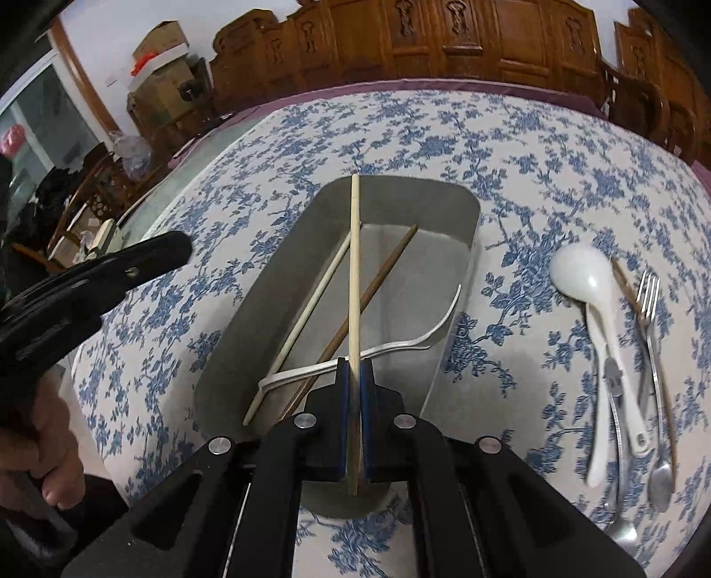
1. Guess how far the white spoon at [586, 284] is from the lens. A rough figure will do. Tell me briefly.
That's 14 centimeters.
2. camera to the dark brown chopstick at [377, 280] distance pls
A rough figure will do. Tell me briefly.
Approximately 21 centimeters.
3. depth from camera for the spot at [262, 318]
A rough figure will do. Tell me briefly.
It's about 18 centimeters away.
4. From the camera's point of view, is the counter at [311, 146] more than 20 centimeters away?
yep
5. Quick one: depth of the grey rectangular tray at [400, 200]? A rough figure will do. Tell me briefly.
21 centimeters from the camera.
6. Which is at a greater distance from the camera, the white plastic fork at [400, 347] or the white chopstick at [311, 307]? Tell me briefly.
The white chopstick is further.
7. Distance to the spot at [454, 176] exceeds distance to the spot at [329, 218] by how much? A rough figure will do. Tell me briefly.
Roughly 4 centimeters.
